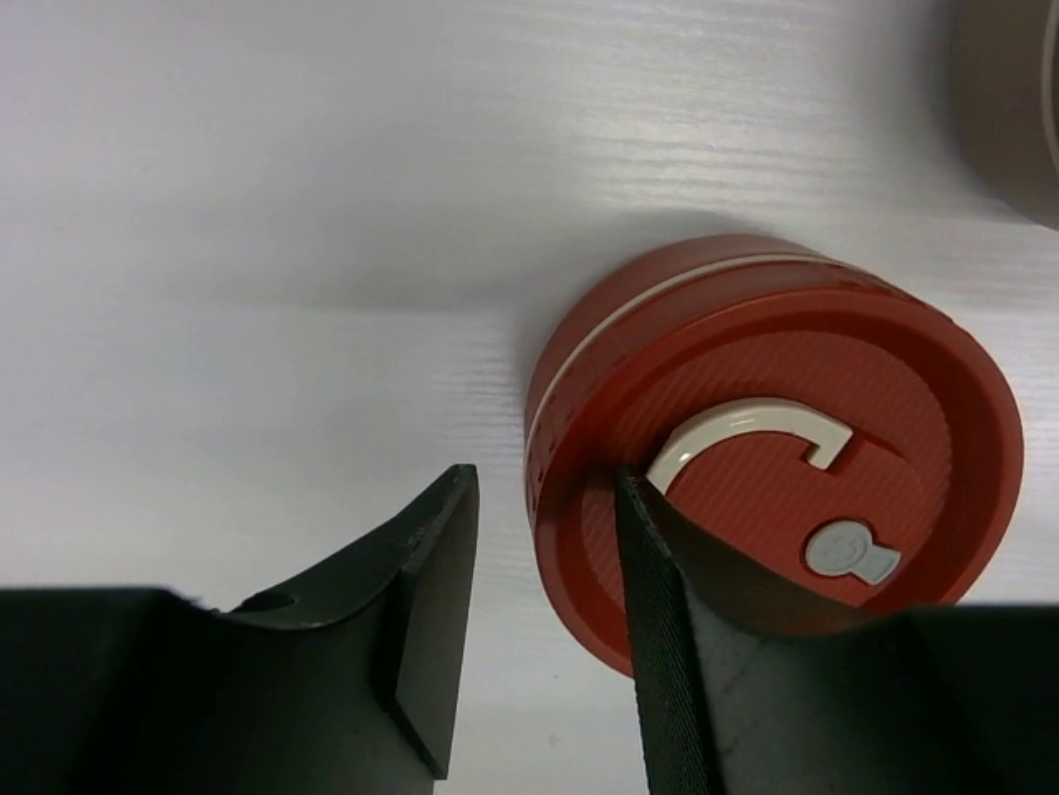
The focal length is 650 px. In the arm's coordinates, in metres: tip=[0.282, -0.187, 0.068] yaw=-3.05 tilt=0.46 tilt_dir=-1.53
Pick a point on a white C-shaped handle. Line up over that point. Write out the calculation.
White C-shaped handle: pixel (753, 418)
Spot straight below the gripper: (542, 481)
Error right in the picture ≈ 0.045 m
Error up in the picture ≈ 0.018 m
Picture right, in the arm's axes = (cos(yaw), sin(yaw)) = (cos(-3.05), sin(-3.05)) = (-0.996, -0.091)
Picture up, in the arm's axes = (-sin(yaw), cos(yaw)) = (0.091, -0.996)
Move = error right · picture right + error up · picture up = 0.045 · (-0.996, -0.091) + 0.018 · (0.091, -0.996) = (-0.043, -0.022) m
New position = tip + move = (0.282, -0.187) + (-0.043, -0.022) = (0.239, -0.209) m
Length of the move = √((-0.043)² + (-0.022)²) = 0.048 m
Lined up before moving (within 0.02 m)? 0.048 ≥ 0.02, so no
